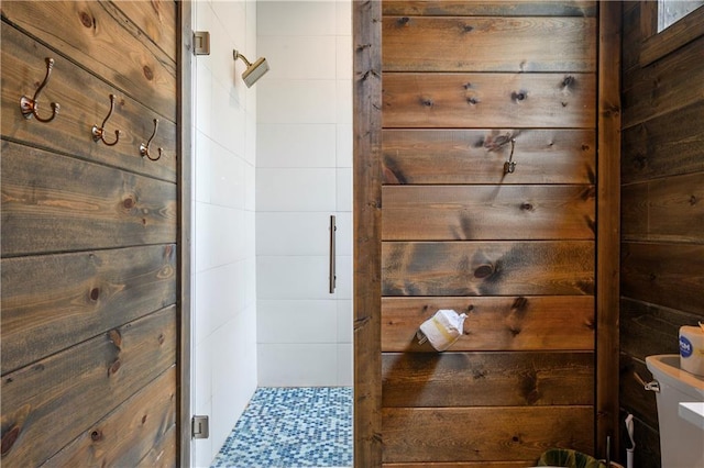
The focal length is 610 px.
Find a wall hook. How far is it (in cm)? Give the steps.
Position in the image: (33, 102)
Opposite edges: (31, 118), (52, 58)
Span in the image = sqrt((52 - 31)^2 + (118 - 58)^2) = 64 px
Real span ≈ 12.0 cm
Distance from the camera = focal length * real span / span in the image = 610 * 12.0 / 64 = 114.4 cm
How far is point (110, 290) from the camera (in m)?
1.45
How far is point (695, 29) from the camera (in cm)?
154.3
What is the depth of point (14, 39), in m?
1.14
